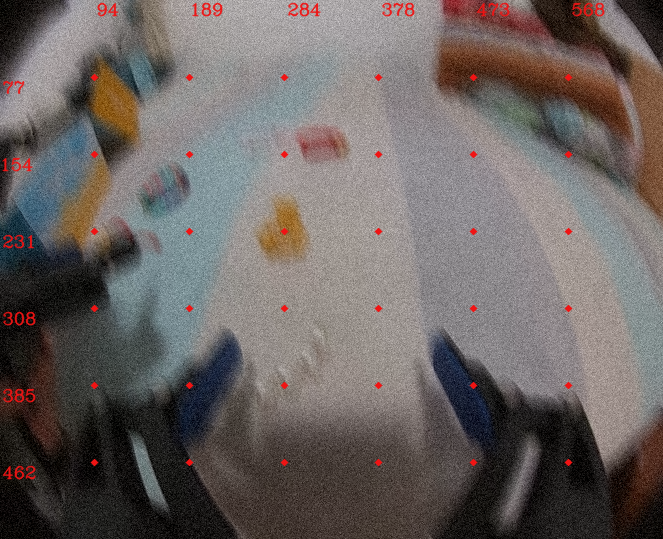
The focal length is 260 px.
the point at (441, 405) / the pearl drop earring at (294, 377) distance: 8.6cm.
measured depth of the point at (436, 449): 10.8cm.
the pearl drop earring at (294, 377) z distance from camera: 13.1cm.
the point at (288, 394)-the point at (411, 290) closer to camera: The point at (288, 394).
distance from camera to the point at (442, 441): 11.0cm.
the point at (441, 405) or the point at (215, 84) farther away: The point at (215, 84).
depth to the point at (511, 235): 20.8cm.
